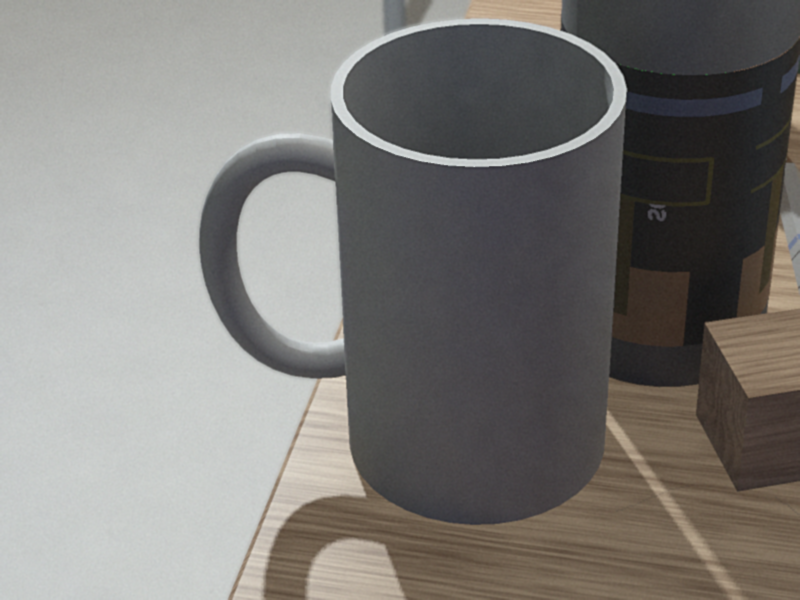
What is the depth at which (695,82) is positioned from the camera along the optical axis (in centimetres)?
44.5

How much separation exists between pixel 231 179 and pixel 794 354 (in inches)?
6.09

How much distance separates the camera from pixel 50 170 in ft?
6.616

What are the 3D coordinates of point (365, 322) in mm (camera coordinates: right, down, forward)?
(-9, 6, 440)

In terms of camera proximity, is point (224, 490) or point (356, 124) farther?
point (224, 490)

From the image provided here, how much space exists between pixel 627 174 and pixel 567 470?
3.15 inches

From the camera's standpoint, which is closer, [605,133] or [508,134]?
[605,133]

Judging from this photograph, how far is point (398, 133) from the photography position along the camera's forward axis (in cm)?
46.2

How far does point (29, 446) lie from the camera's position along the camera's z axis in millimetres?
1631

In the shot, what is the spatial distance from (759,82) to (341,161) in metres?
0.113

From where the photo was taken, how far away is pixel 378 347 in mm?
440

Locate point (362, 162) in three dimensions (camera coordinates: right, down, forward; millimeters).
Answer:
(-9, -32, 410)

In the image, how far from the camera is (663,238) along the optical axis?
0.475 m

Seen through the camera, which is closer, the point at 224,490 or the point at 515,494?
the point at 515,494

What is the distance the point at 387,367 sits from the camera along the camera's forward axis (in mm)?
441

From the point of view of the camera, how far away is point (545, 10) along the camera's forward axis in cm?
69.3

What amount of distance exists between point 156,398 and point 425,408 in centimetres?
126.6
